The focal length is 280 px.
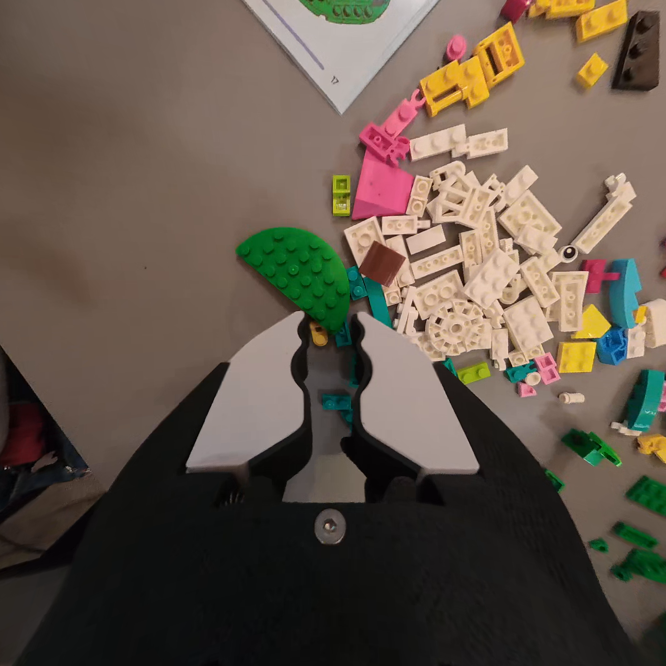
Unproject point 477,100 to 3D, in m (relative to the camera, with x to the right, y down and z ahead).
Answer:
(0.061, -0.097, 0.117)

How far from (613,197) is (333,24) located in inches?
5.55

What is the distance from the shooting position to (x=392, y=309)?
0.476ft

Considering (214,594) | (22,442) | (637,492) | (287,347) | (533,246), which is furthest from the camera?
(22,442)

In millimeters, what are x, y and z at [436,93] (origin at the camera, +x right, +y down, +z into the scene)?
(44, -101, 117)

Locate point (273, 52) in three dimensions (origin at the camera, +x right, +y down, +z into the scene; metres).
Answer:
(-0.025, -0.120, 0.119)

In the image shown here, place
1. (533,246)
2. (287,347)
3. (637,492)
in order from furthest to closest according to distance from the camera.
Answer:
(637,492) > (533,246) > (287,347)

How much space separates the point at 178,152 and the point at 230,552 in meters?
0.16

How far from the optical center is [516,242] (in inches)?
5.00

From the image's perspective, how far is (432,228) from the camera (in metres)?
0.13

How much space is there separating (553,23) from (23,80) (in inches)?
8.96

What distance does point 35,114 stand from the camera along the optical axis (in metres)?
0.13

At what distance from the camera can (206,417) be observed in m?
0.07

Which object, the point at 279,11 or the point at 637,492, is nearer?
the point at 279,11

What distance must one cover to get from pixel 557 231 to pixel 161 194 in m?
0.19

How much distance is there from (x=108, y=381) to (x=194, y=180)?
12.3 cm

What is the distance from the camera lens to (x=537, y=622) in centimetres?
4.0

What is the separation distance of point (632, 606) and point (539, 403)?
172 millimetres

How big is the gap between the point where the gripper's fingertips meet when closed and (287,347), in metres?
0.05

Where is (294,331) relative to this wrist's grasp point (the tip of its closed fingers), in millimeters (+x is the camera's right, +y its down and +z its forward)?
(-15, 8, -34)

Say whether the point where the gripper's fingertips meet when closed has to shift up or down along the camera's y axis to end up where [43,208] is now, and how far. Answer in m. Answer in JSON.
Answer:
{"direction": "up", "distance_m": 0.053}

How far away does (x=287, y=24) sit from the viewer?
116 millimetres

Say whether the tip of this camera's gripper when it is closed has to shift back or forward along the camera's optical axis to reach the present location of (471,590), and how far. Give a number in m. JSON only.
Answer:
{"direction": "back", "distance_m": 0.102}

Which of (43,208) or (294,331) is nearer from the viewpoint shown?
(294,331)

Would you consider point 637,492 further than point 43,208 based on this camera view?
Yes

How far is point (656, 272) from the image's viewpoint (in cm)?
13.4

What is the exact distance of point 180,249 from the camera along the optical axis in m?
0.14
